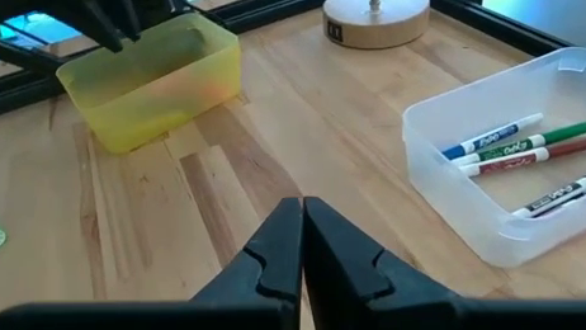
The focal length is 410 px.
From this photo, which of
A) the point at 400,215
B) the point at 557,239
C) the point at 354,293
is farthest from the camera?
the point at 400,215

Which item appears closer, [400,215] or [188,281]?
[188,281]

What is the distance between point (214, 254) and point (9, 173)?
0.901ft

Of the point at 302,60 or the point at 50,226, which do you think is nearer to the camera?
the point at 50,226

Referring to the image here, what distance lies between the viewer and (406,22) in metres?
0.510

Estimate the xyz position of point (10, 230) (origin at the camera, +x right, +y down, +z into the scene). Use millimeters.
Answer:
(-264, 61, 367)

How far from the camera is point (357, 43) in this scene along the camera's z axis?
524 millimetres

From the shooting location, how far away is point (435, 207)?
33.6 cm

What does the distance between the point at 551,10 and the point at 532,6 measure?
0.334 feet

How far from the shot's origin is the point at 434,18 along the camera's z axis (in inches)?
22.26

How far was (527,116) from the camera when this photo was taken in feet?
1.268

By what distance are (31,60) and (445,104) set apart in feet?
1.614

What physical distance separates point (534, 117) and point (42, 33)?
2.513 feet

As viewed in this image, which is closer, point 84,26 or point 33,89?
point 84,26

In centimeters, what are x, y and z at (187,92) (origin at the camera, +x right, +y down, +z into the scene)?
(-11.4, -7.9, 43.2)

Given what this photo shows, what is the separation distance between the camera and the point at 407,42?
20.72 inches

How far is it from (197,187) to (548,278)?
0.284 metres

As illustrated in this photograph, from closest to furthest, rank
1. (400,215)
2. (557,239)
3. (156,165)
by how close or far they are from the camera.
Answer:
(557,239) < (400,215) < (156,165)

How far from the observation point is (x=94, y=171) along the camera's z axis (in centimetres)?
41.4

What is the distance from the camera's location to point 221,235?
0.340m

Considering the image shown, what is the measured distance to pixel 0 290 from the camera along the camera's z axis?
0.323 metres

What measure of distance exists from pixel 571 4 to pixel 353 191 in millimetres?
2629

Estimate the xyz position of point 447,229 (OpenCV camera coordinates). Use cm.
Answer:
(11.7, 4.9, 32.4)
